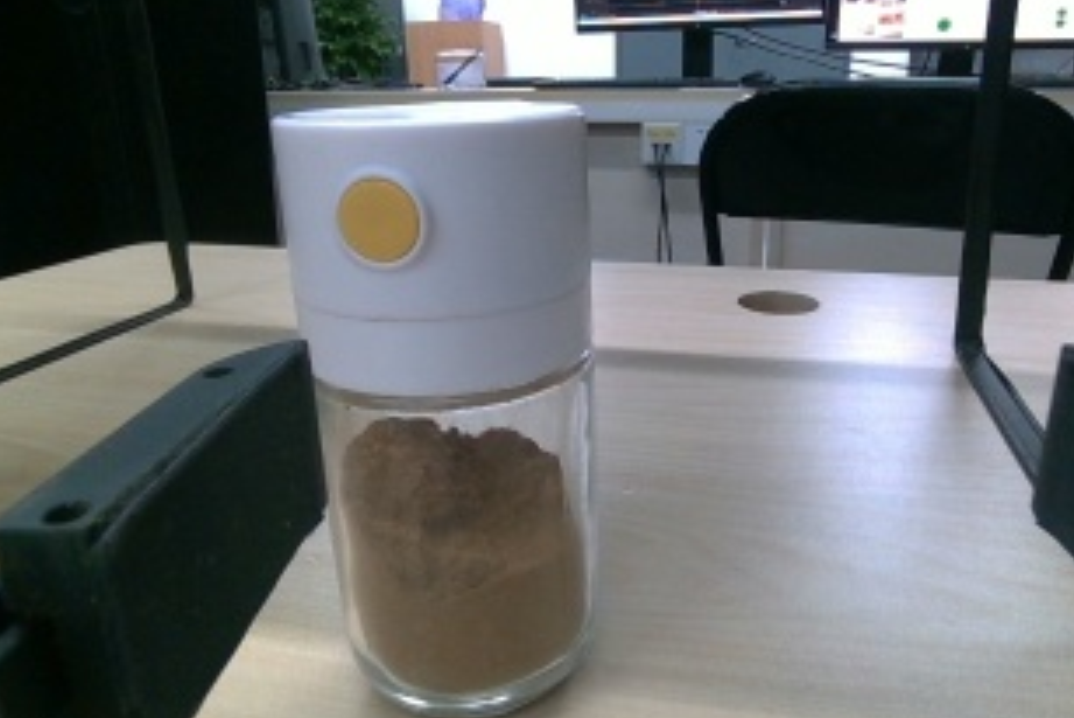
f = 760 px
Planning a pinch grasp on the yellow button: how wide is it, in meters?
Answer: 0.014 m.
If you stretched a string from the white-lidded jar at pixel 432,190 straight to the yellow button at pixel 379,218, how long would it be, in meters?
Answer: 0.010 m.
